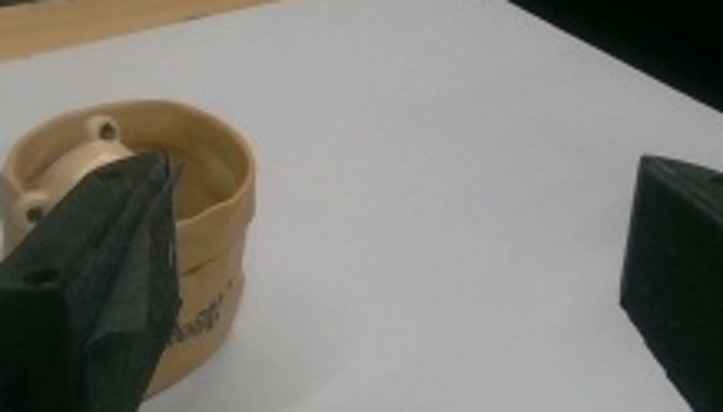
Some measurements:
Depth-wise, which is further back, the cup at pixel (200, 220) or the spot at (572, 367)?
The spot at (572, 367) is more distant.
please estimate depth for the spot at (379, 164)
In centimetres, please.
Looks like 39 centimetres.
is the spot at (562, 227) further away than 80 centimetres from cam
no
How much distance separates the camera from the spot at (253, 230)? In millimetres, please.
That's 327 millimetres.
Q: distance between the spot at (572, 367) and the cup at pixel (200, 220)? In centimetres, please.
About 18 centimetres.
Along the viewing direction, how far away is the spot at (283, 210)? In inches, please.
Somewhere near 13 inches.
